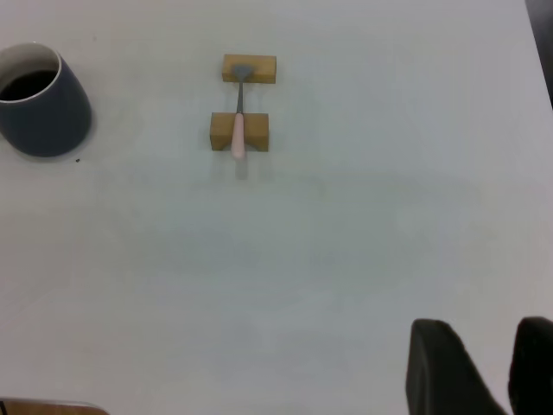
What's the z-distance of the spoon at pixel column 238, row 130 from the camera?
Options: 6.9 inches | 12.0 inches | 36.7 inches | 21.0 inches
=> 21.0 inches
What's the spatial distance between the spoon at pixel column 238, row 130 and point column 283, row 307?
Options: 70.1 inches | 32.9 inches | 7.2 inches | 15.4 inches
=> 7.2 inches
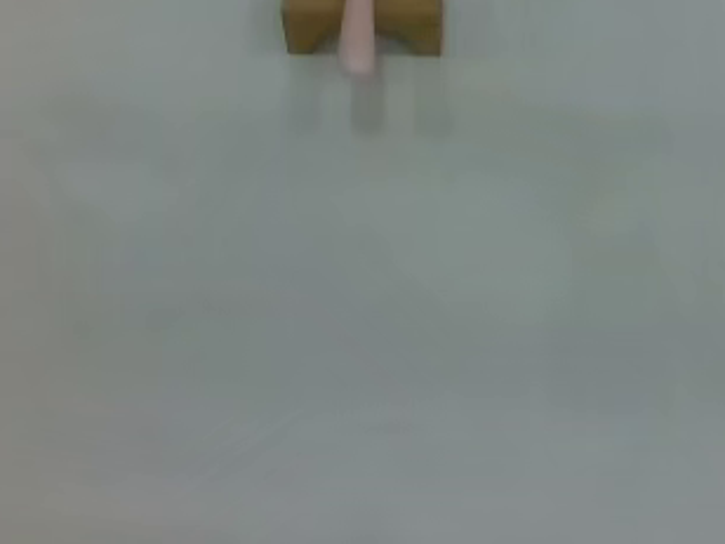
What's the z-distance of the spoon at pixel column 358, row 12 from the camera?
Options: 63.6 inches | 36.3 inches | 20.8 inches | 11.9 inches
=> 20.8 inches
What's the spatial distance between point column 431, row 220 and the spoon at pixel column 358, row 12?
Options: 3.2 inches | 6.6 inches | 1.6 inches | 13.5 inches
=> 3.2 inches
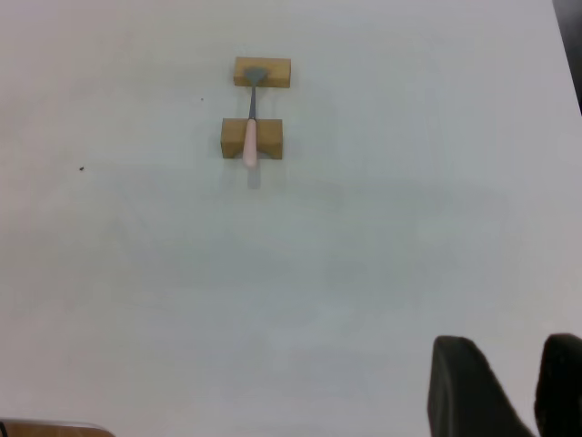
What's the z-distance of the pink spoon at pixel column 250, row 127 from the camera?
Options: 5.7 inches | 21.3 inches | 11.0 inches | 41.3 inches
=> 21.3 inches
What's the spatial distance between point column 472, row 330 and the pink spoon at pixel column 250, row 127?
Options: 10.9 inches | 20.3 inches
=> 10.9 inches
